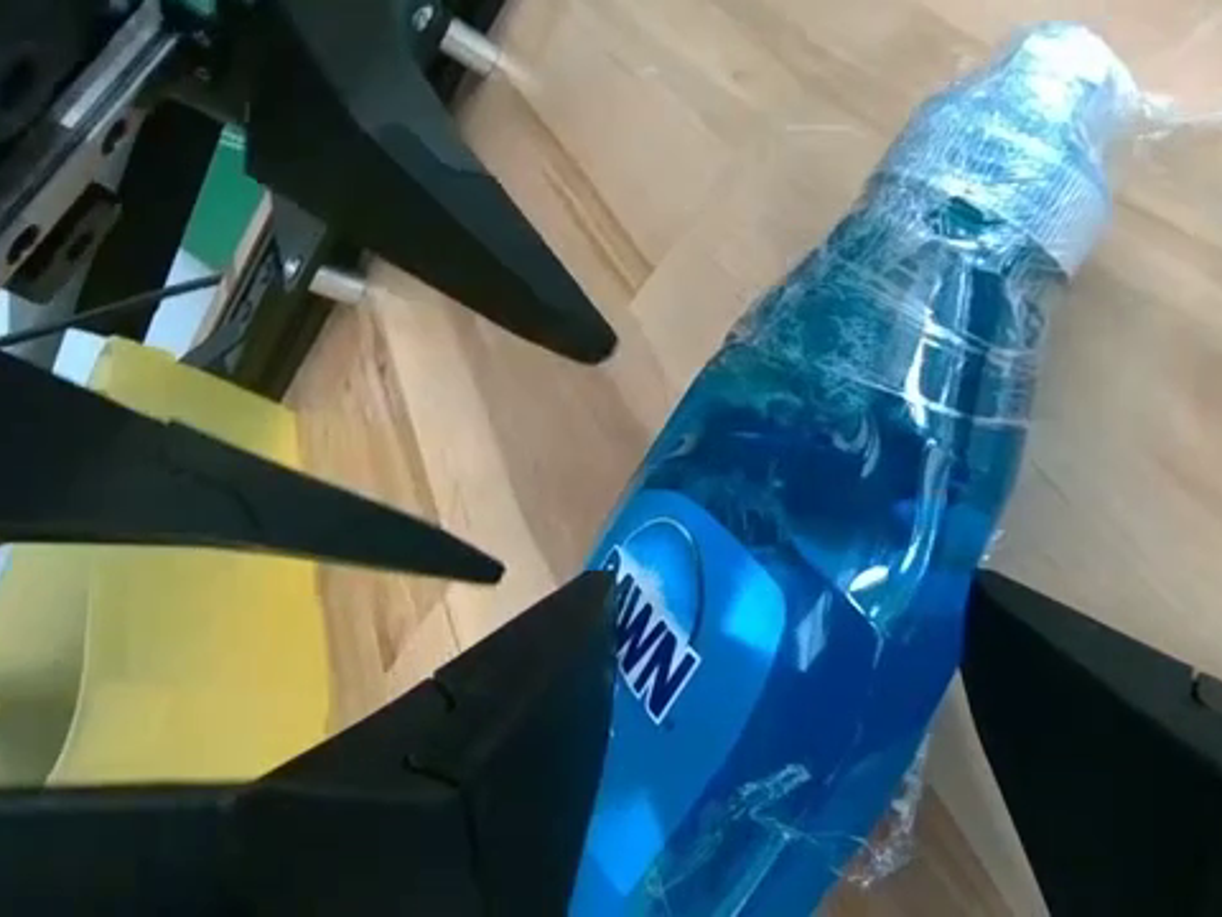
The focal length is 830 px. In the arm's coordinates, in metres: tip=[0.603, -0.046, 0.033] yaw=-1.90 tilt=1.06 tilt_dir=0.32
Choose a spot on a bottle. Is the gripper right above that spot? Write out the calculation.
Bottle: pixel (798, 533)
Where the gripper would land: (801, 602)
Offset right in the image ≈ 0.015 m
Offset up in the image ≈ 0.002 m
Image right, in the arm's axes = (cos(yaw), sin(yaw)) = (cos(-1.90), sin(-1.90)) = (-0.323, -0.946)
Image up, in the arm's axes = (-sin(yaw), cos(yaw)) = (0.946, -0.323)
Move = offset right * image right + offset up * image up = 0.015 * (-0.323, -0.946) + 0.002 * (0.946, -0.323) = (-0.003, -0.015) m
Goal = tip + move = (0.603, -0.046) + (-0.003, -0.015) = (0.600, -0.061) m
Length of the move = sqrt((-0.003)^2 + (-0.015)^2) = 0.015 m
Lined up (within 0.02 m)? 0.015 < 0.02, so yes
